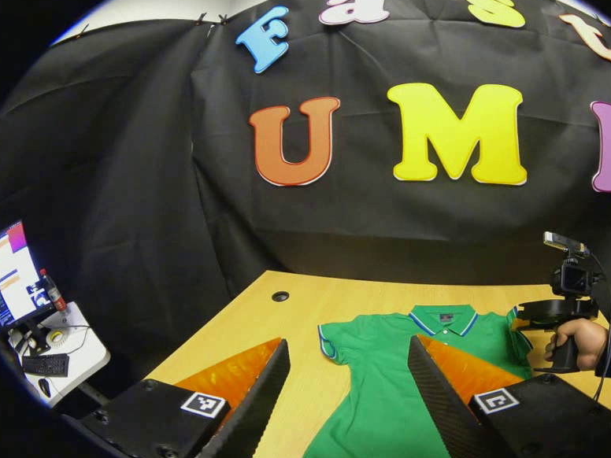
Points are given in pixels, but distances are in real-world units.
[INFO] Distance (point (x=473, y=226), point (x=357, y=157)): 36 centimeters
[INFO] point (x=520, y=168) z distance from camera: 41 centimeters
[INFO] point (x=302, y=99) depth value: 65 centimeters
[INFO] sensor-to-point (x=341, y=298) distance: 66 centimeters
